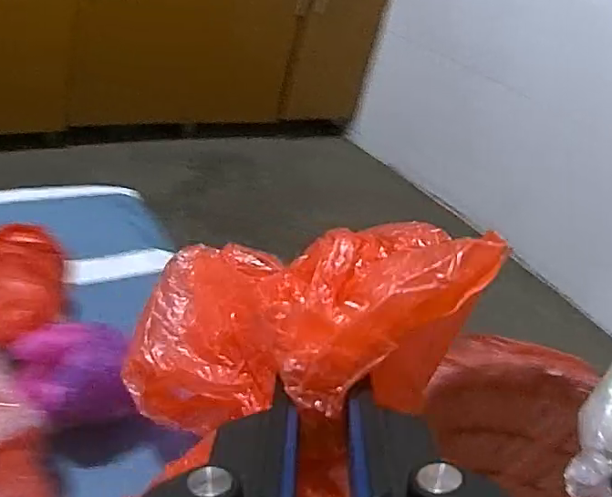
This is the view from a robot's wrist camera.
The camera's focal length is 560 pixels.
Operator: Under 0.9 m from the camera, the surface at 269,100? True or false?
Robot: false
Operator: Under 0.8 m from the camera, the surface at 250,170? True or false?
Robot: false
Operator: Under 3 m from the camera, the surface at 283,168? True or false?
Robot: true
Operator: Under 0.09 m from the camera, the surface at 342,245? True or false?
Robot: false
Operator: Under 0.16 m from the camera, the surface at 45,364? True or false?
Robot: false
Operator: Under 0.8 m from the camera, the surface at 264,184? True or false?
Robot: false
